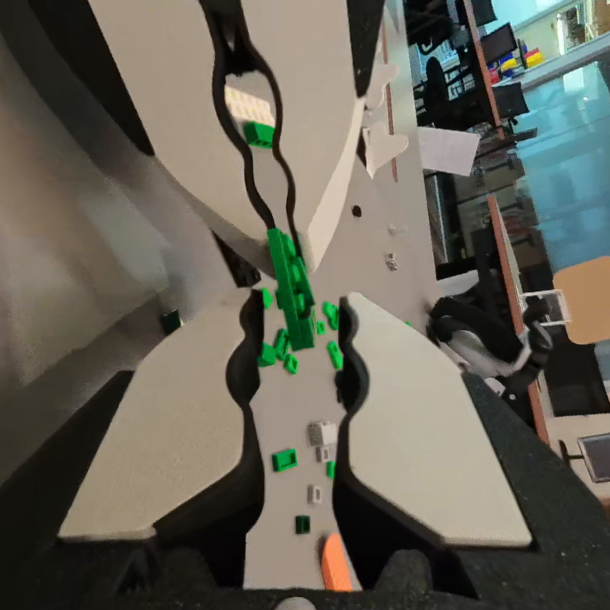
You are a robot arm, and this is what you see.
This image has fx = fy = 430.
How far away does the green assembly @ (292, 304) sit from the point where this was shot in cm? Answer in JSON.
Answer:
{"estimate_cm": 12.3}
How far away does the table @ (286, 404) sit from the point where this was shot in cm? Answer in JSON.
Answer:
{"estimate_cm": 21.2}
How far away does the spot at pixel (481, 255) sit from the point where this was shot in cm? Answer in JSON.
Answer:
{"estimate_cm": 200.2}
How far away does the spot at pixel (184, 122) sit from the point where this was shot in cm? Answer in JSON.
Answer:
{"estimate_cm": 12.2}
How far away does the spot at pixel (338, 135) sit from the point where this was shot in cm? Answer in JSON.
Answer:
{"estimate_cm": 12.5}
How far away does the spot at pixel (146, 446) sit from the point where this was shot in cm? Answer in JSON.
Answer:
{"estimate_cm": 7.4}
